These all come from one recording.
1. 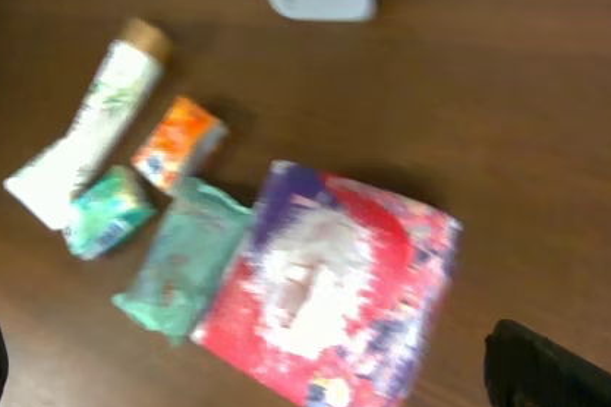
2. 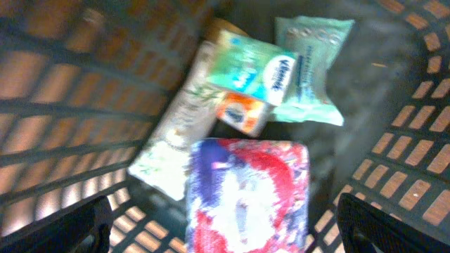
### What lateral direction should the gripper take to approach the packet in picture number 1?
Left.

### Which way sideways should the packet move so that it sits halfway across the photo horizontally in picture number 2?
Left.

